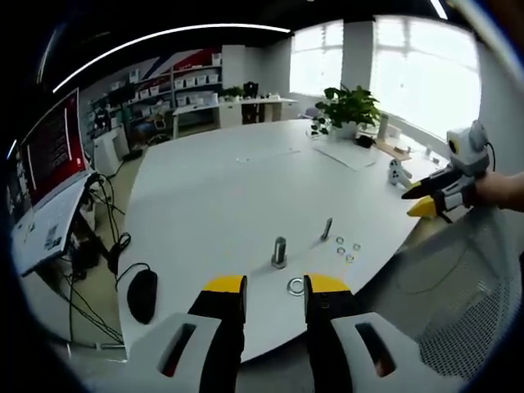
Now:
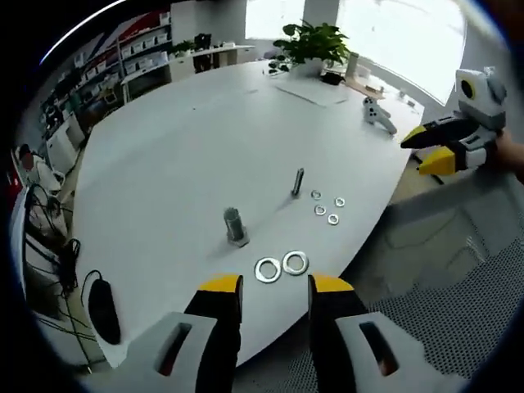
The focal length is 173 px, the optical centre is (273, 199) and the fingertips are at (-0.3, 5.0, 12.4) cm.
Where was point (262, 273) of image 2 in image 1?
[292, 288]
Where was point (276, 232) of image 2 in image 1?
[307, 262]
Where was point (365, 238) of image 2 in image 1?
[374, 275]
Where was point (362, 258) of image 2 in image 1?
[373, 296]
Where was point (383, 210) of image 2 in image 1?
[392, 256]
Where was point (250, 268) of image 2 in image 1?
[284, 284]
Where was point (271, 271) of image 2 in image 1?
[299, 288]
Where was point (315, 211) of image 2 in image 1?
[338, 251]
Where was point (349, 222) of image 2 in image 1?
[362, 261]
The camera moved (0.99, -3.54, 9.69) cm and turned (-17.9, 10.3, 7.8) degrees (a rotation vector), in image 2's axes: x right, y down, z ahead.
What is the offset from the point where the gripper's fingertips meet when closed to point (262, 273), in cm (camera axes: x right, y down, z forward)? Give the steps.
Match in image 1: (292, 288)
Lens distortion: too large to triangulate
Estimated depth ~ 21.2 cm
Right of the camera ~ -1.5 cm
Down from the camera ~ 9.7 cm
Offset = (right, down, depth) - fingertips = (-1.5, 9.7, 21.2) - (-0.3, 5.0, 12.4) = (-1.2, 4.7, 8.8) cm
Would the fingertips close on that exact spot? no
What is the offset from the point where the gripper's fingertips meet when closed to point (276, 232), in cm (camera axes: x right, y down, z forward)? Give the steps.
Match in image 1: (307, 262)
Lens distortion: too large to triangulate
Estimated depth ~ 24.8 cm
Right of the camera = (x - centre x) * depth / focal length = (276 - 273) * 24.8 / 173 = 0.4 cm
Down from the camera = (y - centre y) * depth / focal length = (232 - 199) * 24.8 / 173 = 4.7 cm
Offset = (right, down, depth) - fingertips = (0.4, 4.7, 24.8) - (-0.3, 5.0, 12.4) = (0.7, -0.3, 12.4) cm
Would the fingertips close on that exact spot? no
